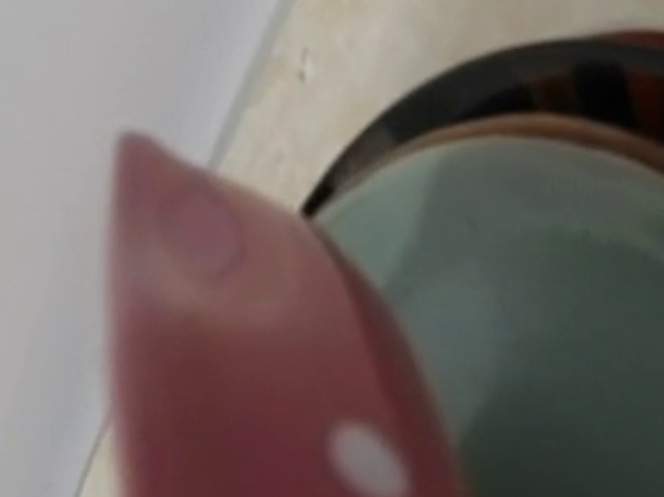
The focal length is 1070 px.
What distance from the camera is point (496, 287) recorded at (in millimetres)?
155

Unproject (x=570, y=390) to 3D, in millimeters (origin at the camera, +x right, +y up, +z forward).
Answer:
(32, -19, 140)

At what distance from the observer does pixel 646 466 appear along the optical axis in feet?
0.417

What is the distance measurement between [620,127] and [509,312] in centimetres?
3.1

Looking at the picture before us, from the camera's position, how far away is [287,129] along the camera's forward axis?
0.322 metres

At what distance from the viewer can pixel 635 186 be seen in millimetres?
131

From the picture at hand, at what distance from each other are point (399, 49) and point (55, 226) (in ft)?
0.647

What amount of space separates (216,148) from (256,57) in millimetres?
55

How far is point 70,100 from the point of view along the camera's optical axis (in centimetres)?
37.5

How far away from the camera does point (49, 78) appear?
36.6 cm

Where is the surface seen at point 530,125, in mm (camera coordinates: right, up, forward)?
(29, 18, 155)

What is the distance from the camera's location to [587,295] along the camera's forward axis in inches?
5.45

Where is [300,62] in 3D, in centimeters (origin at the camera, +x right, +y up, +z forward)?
(-0.9, 5.5, 31.7)

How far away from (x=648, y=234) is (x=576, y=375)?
22mm

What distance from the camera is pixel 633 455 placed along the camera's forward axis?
0.129 m

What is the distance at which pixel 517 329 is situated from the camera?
150mm
